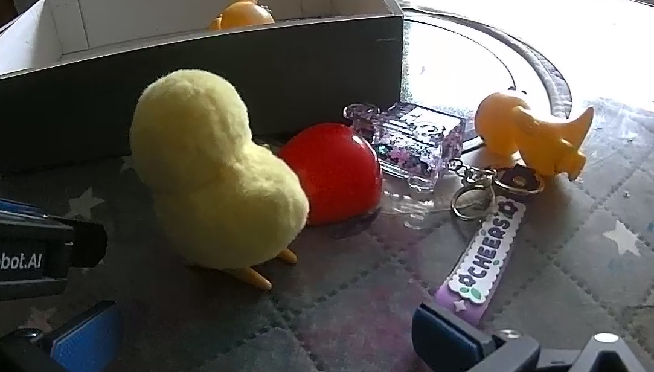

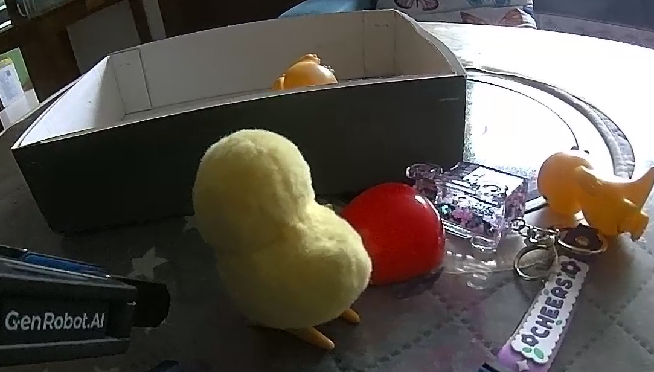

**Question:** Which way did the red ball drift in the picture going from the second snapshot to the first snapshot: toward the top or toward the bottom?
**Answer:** toward the top

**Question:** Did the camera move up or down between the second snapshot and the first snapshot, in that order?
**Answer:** down

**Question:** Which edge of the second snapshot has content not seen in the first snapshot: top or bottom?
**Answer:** top

